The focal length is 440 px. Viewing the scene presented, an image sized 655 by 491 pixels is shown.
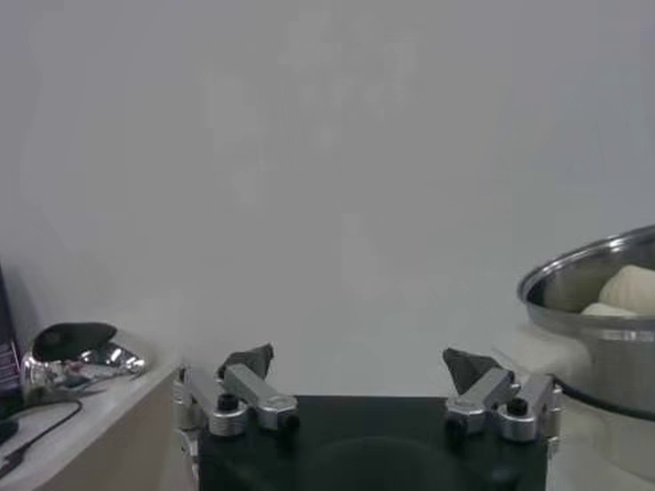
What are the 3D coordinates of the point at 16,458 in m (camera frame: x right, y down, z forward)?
(-0.310, 0.212, 0.444)

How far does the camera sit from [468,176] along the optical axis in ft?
2.21

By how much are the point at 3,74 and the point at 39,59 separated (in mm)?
63

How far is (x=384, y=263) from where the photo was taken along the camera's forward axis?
69.6cm

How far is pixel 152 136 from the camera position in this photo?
27.69 inches

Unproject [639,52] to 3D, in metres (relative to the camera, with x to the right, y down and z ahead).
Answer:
(0.467, -0.288, 0.634)

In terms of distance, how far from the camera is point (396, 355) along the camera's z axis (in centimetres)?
70.9

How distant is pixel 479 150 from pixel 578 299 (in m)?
0.30

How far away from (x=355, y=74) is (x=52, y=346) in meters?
0.61

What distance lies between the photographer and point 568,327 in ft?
1.03

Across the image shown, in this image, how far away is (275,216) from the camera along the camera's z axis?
2.301ft

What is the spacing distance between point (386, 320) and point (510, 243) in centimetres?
23.1

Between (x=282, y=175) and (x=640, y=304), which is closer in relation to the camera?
(x=640, y=304)

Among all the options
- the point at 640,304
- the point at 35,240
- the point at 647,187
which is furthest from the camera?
the point at 35,240

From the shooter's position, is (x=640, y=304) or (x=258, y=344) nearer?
(x=640, y=304)

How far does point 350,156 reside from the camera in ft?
2.25

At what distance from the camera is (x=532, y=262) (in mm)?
679

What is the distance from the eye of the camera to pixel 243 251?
0.71 m

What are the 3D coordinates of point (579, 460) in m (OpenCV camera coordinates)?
(0.210, 0.179, 0.354)

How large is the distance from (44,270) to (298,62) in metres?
0.53

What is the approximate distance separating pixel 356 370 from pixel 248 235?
280 mm

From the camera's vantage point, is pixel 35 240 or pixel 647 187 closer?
pixel 647 187

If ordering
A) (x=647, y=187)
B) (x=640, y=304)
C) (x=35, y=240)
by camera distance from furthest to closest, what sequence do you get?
(x=35, y=240), (x=647, y=187), (x=640, y=304)
